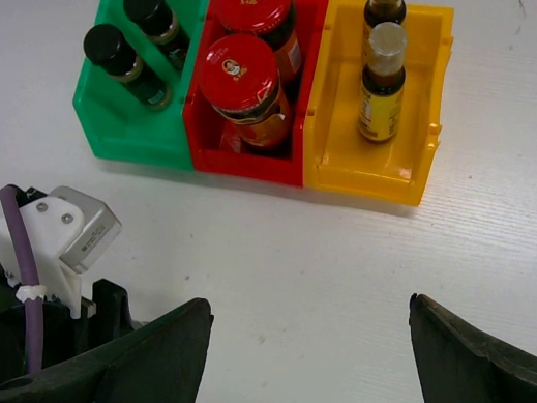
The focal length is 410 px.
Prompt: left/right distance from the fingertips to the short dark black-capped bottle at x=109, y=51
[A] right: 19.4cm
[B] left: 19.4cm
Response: B

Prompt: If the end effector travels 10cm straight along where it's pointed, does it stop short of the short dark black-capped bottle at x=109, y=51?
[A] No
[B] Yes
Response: B

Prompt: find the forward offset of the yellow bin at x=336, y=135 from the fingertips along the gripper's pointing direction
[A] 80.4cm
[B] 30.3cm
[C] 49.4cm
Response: B

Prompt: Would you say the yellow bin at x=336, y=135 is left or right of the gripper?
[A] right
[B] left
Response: A

